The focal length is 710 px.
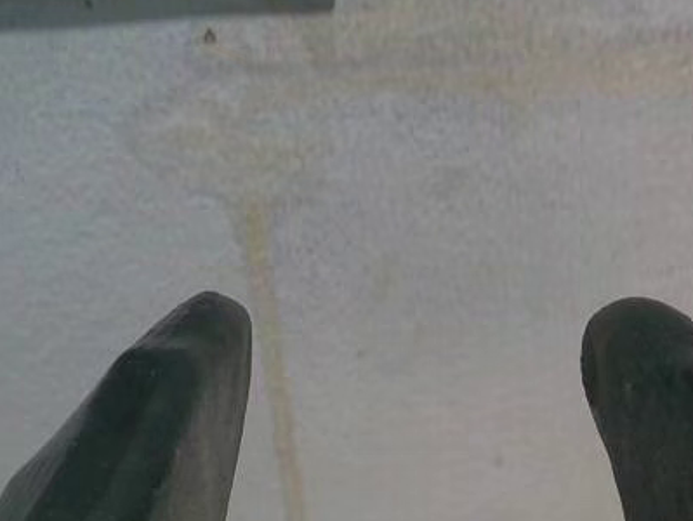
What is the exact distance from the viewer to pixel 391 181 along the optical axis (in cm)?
21.0

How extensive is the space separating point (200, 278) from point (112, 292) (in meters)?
0.030

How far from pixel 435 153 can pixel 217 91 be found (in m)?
0.064

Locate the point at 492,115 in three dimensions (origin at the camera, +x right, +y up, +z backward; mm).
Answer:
(41, 41, -200)

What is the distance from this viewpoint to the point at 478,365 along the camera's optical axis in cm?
23.9

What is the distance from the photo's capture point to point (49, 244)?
22.4cm

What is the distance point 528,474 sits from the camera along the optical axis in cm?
26.1

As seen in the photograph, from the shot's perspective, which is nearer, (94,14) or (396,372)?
(94,14)

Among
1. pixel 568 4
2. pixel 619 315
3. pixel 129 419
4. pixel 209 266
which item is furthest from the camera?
pixel 209 266

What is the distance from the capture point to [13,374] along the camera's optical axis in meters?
0.249

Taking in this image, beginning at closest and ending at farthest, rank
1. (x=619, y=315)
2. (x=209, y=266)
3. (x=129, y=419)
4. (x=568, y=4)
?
(x=129, y=419) → (x=619, y=315) → (x=568, y=4) → (x=209, y=266)

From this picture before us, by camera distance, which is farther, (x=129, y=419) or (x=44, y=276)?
(x=44, y=276)

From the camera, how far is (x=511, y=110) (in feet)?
0.652

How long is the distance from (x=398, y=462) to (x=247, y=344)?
0.180 meters

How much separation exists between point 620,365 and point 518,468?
7.28 inches

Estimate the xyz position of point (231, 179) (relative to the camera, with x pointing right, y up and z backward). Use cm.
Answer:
(-3.4, 2.4, -21.2)

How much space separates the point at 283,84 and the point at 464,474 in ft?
0.517

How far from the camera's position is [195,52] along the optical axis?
195 mm

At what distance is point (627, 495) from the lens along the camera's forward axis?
0.086 meters

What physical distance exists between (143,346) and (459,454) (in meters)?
0.200

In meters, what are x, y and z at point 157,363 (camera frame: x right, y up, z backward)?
(-0.020, -0.011, -0.074)

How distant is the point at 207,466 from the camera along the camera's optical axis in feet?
0.242

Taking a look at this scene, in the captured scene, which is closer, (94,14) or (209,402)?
(209,402)
